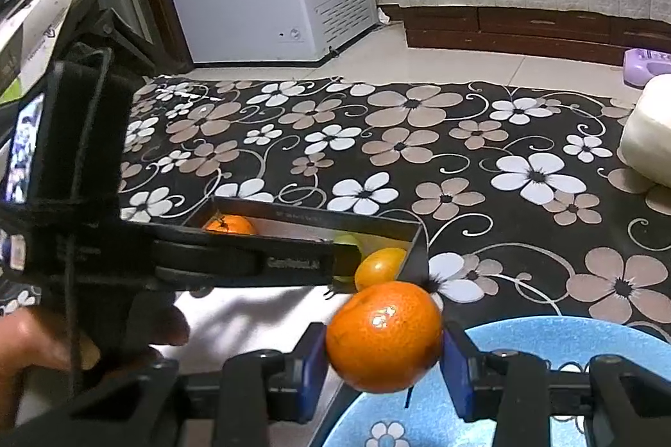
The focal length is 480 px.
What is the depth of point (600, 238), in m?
0.312
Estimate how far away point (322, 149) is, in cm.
46.8
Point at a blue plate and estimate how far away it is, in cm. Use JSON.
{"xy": [385, 431], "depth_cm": 21.2}
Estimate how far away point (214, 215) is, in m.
0.357
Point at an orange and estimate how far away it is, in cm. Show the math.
Position in the image: (385, 336)
Edges: (343, 380), (428, 295)
Span in the image = sqrt((428 - 343)**2 + (380 - 295)**2) = 120 px
Physical span ~ 3.4 cm
Distance from the camera = focal length * physical span / span in the image = 480 * 3.4 / 120 = 13.6 cm
